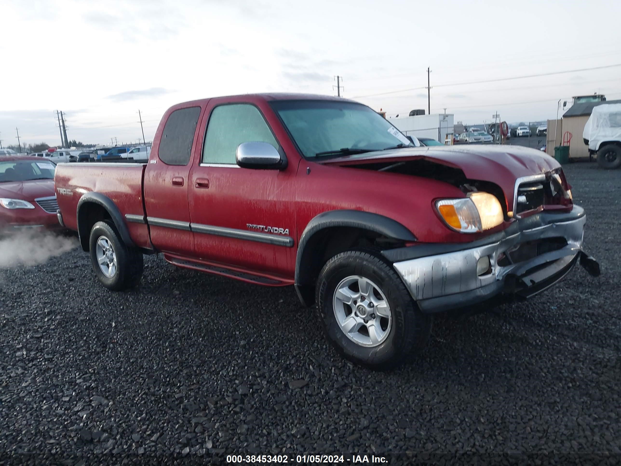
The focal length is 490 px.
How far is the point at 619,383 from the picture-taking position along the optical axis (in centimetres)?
296

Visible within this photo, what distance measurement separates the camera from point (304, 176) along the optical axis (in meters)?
3.53

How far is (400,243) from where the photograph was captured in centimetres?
314

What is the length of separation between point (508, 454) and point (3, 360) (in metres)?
3.59

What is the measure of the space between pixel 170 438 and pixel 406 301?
154 centimetres

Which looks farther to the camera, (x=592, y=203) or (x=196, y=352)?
(x=592, y=203)

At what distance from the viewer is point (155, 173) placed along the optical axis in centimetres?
467

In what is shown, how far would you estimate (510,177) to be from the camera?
3.11 meters

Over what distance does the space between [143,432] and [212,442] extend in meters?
0.42

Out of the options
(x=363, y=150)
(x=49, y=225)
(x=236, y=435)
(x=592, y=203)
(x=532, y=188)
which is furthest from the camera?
(x=592, y=203)

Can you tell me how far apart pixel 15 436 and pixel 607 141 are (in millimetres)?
20010

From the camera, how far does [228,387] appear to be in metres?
3.20

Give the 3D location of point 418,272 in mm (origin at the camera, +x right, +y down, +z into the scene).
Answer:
(637, 232, 2896)

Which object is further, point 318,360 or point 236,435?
point 318,360

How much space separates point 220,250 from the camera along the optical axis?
4219 mm

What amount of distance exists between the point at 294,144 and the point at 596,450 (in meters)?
2.64

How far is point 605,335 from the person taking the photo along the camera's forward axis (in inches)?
142

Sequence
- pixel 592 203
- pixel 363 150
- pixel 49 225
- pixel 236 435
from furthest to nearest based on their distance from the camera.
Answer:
pixel 592 203 → pixel 49 225 → pixel 363 150 → pixel 236 435

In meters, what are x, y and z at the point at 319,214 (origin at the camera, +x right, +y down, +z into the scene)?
(0.06, -0.12, 3.38)

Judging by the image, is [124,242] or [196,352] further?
[124,242]

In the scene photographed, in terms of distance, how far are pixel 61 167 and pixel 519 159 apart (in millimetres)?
5263

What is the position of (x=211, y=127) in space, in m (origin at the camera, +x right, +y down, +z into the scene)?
(-0.87, -0.93, 4.33)

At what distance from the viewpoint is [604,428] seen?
2.55 meters
